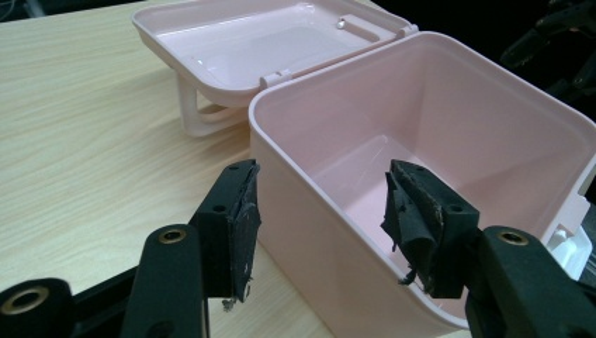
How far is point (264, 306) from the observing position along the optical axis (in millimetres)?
226

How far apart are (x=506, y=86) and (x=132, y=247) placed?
32.7 centimetres

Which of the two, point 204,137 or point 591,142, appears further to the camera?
point 204,137

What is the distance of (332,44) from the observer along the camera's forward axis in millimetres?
309

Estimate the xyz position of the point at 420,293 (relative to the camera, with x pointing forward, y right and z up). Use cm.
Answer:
(12.0, 5.0, -5.0)

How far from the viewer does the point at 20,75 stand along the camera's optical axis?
32.4 centimetres

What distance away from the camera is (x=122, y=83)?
0.34 metres

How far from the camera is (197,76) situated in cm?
20.7

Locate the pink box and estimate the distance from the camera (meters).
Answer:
(422, 133), 0.328 meters

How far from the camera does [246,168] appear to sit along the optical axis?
102mm

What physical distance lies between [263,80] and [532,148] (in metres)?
0.23

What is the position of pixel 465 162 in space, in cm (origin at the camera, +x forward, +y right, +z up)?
(30.4, 17.0, 0.6)

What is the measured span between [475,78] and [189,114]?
258 mm

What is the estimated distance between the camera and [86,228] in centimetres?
23.8

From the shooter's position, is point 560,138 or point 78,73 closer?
point 560,138

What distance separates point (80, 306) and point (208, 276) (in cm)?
2.7

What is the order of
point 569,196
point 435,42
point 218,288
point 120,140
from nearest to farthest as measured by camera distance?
point 218,288 < point 569,196 < point 435,42 < point 120,140

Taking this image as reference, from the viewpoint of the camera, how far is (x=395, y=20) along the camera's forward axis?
29.6 cm
